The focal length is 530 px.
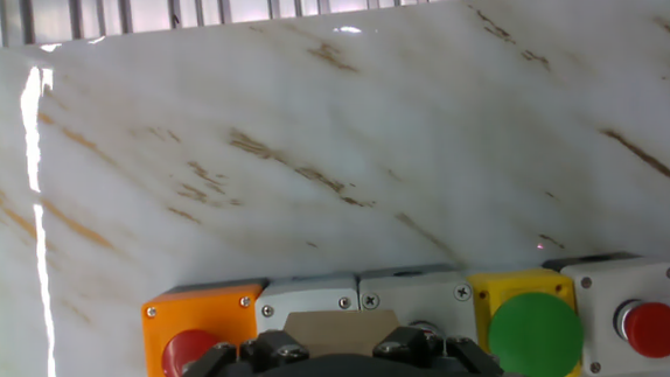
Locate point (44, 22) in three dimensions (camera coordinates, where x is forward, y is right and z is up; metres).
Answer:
(0.433, -0.233, 0.133)

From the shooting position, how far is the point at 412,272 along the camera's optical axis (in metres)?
0.390

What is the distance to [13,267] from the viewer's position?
43.1 centimetres

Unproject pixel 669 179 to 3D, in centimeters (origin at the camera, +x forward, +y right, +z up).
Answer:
(41.4, 26.6, 0.7)

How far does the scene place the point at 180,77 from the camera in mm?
428

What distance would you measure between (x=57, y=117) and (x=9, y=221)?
92mm

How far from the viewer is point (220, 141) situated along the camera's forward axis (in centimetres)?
42.7

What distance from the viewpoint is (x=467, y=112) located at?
42.0 cm

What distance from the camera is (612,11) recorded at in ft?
1.366

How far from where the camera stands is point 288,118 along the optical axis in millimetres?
425

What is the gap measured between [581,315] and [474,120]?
165 millimetres

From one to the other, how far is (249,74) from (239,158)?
2.67 inches

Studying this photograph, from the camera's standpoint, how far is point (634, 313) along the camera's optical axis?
32.7cm

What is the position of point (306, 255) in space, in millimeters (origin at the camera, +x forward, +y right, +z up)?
(424, -23, -54)

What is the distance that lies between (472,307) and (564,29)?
23.8 cm

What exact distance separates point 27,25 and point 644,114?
500mm

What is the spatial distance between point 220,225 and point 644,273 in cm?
31.1

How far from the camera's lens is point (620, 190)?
41.6cm
